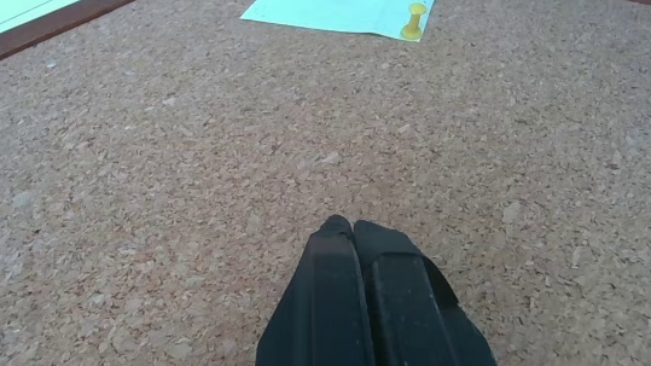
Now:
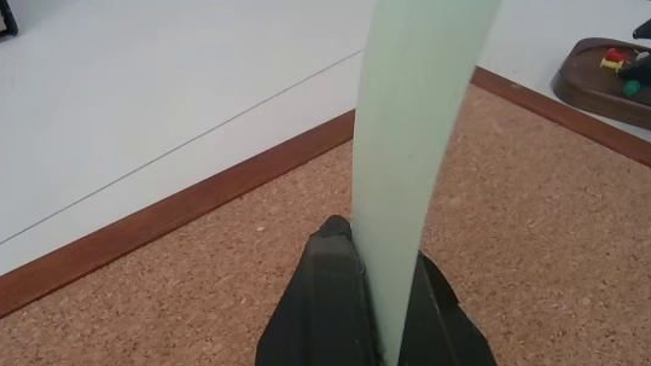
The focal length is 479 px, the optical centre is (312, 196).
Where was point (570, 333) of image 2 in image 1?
[363, 93]
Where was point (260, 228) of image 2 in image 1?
[50, 69]
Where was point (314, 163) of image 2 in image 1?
[120, 12]
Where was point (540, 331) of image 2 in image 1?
[332, 96]
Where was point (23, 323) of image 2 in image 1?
out of view
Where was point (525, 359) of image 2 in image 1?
[313, 118]
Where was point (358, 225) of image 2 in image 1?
moved
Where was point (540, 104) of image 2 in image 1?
out of view
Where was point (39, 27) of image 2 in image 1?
out of view
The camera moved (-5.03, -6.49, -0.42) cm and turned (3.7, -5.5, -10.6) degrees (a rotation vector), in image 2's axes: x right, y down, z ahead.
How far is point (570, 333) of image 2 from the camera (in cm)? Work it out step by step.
Match in image 1: (363, 93)
Lens distortion: small
Without the rotation = (363, 93) rotated by (-3.7, 5.5, 10.6) degrees = (425, 139)
Shift in y = 139 - 333 = -194 px
Pixels from centre = 139 - 196 = -57 px
Depth = (focal length * move down - pixels from centre * move ahead) / shift = (479 * (-6.49) - (-57) * (-0.42)) / (-194) = (-3108.71 - 23.94) / (-194) = -3132.65 / (-194) = 16.1 cm
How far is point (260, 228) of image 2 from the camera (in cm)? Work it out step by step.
Match in image 1: (50, 69)
Lens distortion: small
Without the rotation = (50, 69) rotated by (-3.7, 5.5, 10.6) degrees = (133, 67)
Shift in y = 67 - 228 = -161 px
Pixels from centre = 67 - 196 = -129 px
Depth = (focal length * move down - pixels from centre * move ahead) / shift = (479 * (-6.49) - (-129) * (-0.42)) / (-161) = (-3108.71 - 54.18) / (-161) = -3162.89 / (-161) = 19.6 cm
